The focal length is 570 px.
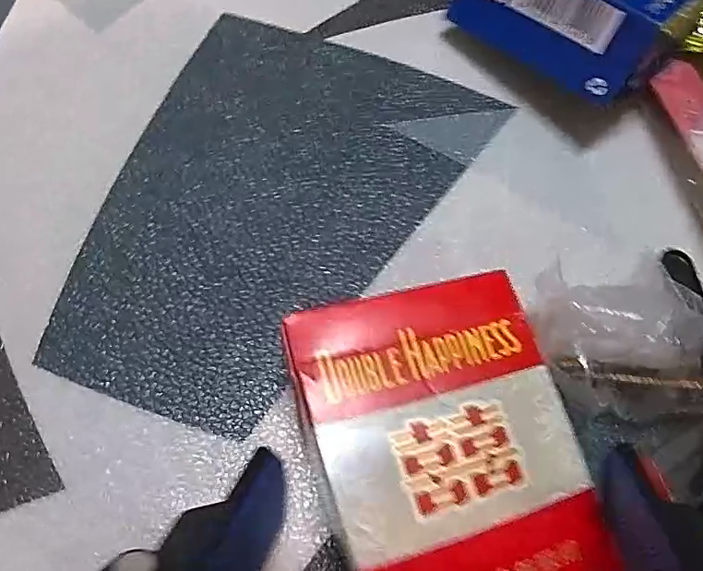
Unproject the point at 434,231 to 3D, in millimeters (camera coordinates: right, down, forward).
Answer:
(24, -16, 166)

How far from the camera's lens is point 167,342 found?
0.469 feet

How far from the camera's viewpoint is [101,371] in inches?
5.42

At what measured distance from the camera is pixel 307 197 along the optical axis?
16.7cm

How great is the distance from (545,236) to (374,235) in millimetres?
54

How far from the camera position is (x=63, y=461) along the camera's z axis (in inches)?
4.95

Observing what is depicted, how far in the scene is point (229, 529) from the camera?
9.0 centimetres

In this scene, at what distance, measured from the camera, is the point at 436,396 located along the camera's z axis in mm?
117

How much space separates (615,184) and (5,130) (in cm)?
21.9

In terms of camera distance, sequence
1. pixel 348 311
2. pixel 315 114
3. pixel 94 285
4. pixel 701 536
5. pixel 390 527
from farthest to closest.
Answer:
1. pixel 315 114
2. pixel 94 285
3. pixel 348 311
4. pixel 390 527
5. pixel 701 536

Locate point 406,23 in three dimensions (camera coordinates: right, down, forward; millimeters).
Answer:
(19, -106, 212)

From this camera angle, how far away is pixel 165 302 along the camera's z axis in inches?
5.83

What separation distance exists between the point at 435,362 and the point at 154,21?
17.5cm

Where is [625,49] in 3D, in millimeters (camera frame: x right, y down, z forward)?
(90, -82, 164)

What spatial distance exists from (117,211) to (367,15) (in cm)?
12.6

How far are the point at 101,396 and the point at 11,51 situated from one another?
0.154 metres

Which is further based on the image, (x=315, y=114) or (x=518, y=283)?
(x=315, y=114)

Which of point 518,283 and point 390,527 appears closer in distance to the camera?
point 390,527

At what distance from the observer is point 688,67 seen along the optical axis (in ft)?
0.689

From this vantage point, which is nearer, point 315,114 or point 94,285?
point 94,285

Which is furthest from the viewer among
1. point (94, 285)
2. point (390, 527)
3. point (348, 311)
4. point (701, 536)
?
point (94, 285)

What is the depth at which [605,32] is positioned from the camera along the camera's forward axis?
0.166 m

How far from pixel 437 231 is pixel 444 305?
4.4 centimetres
